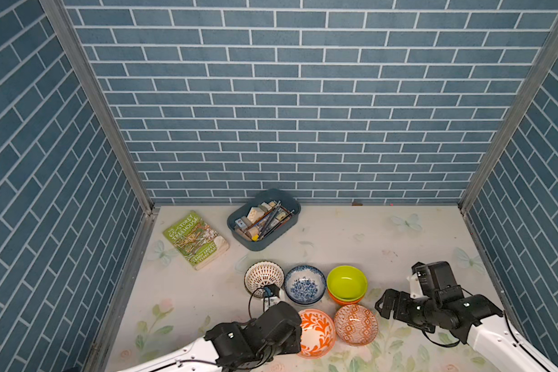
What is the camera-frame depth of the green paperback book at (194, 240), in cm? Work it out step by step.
Physical size ≈ 12.2 cm
Opposite edges: (180, 252), (209, 227)
Size in the image = √((209 - 180)² + (252 - 227)²) = 38 px
Focal length ≈ 330 px
Depth = focal length · physical size / size in the image = 330 · 12.2 / 38 = 105.9 cm
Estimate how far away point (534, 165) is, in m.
0.93
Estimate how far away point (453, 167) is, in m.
1.14
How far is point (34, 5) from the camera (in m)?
0.74
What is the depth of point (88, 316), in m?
0.91
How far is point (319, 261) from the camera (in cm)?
107.4
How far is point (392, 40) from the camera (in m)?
0.83
